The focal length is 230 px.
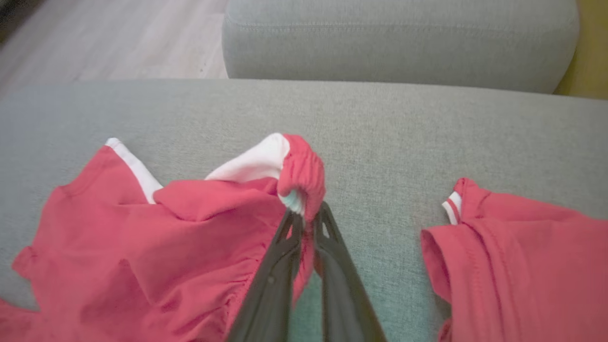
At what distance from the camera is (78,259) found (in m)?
0.16

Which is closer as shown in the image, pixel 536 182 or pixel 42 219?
pixel 536 182

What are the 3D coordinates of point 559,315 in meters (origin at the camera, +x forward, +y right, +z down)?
(0.093, 0.110, 0.054)

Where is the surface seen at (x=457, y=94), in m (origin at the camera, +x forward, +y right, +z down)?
(0.205, 0.137, -0.085)

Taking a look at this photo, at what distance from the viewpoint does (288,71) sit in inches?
15.63

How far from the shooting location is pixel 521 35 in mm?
287

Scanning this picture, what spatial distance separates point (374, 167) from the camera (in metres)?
0.18

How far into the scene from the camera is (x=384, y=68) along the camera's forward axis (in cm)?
35.4

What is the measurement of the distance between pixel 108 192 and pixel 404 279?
24.2 centimetres

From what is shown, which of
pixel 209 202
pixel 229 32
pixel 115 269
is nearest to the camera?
pixel 209 202

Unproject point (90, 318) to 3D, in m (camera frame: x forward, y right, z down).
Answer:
(0.136, -0.130, 0.079)

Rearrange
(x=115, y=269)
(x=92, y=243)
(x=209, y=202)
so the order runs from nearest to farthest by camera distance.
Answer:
1. (x=209, y=202)
2. (x=115, y=269)
3. (x=92, y=243)

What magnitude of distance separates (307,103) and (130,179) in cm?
17.2

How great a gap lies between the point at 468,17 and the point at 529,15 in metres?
0.07

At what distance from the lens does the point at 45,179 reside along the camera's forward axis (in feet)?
0.78

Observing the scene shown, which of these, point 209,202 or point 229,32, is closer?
point 209,202

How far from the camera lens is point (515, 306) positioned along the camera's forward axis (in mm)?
96

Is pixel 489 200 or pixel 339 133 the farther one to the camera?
pixel 339 133

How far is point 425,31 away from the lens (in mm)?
310

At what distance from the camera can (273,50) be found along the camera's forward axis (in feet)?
1.25

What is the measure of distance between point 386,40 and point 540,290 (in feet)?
1.14

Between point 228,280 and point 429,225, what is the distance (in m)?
0.13

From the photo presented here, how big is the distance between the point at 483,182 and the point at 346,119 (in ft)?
0.37
